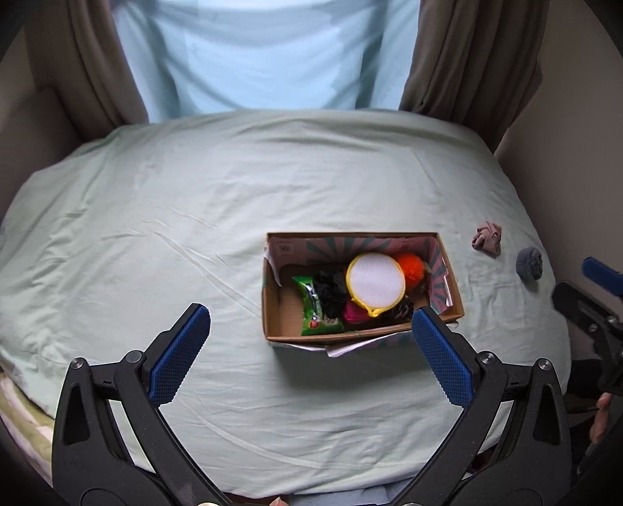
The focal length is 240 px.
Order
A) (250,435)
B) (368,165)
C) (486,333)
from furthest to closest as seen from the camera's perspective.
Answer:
(368,165) > (486,333) > (250,435)

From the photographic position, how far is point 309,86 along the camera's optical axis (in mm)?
784

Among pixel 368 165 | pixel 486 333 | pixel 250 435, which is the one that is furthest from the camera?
pixel 368 165

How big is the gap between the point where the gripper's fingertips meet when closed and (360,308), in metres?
0.244

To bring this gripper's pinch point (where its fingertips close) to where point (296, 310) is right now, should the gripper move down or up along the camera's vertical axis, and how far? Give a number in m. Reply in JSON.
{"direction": "down", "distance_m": 0.077}

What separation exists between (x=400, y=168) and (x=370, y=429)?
0.586 metres

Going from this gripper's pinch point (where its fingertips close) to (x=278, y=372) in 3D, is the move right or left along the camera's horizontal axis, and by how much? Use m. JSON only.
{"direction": "left", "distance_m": 0.051}

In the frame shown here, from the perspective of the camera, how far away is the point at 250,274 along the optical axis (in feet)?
1.336

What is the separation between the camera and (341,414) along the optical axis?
0.295 meters

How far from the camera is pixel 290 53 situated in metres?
0.662

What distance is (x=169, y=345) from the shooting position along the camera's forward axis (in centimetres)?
7.4

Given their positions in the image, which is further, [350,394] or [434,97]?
[434,97]

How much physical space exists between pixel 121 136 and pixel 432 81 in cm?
116.5

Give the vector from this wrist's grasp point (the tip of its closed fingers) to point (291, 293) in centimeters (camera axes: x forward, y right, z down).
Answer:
(26.5, -3.4, 5.2)

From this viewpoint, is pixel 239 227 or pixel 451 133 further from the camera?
pixel 451 133

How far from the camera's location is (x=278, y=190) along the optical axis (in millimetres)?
513

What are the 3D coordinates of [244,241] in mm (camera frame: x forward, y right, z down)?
(441, -128, 0)

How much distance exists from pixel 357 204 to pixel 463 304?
1.002 feet

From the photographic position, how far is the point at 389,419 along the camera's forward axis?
0.941 ft

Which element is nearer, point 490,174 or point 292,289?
point 292,289

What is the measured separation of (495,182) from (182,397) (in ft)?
3.182

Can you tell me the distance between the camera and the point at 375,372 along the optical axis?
0.331m

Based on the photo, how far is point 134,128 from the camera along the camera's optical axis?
0.661 m

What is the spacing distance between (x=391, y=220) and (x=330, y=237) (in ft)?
0.611

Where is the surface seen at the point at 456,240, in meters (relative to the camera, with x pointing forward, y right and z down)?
(0.471, 0.325, -0.003)

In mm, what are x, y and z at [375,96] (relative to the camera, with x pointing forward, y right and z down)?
(838, 259, -600)

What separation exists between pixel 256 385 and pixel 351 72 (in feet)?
3.265
